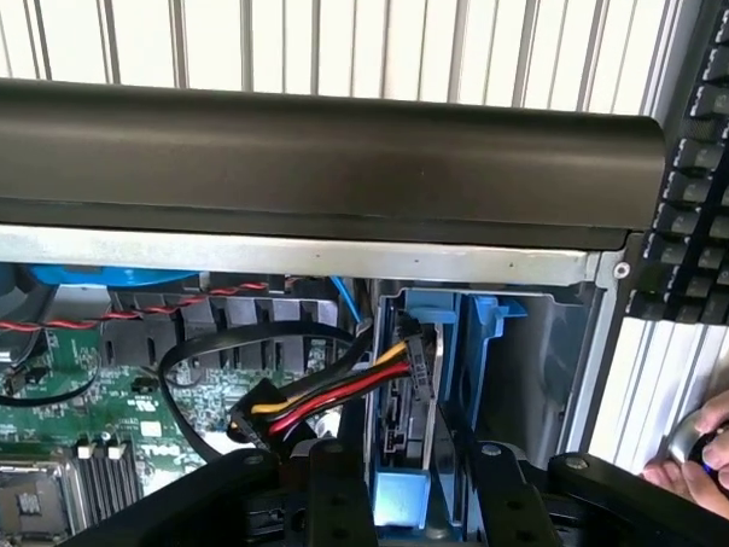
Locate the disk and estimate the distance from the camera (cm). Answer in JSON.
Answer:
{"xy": [401, 495], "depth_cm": 18.3}

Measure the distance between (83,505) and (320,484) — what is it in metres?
0.356

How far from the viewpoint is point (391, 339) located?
166 millimetres

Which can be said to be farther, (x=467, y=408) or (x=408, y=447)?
(x=467, y=408)

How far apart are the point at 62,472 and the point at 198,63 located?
0.979ft

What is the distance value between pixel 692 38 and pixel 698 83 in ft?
0.110

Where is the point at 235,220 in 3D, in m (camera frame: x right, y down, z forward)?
(-0.036, -0.015, 0.133)

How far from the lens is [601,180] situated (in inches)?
5.15

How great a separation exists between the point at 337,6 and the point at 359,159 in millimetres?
186

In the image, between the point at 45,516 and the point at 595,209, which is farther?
the point at 45,516

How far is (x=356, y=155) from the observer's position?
12.7 centimetres

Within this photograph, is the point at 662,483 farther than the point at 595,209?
Yes

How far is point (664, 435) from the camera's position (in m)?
0.371

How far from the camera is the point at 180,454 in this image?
0.338 meters

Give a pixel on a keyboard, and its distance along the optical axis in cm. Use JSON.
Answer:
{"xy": [717, 172], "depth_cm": 26.7}

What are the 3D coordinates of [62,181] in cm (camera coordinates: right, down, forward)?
(-8.2, -2.5, 12.8)

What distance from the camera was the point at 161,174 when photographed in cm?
12.8

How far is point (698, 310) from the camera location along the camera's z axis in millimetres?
296

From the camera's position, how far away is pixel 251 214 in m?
0.132
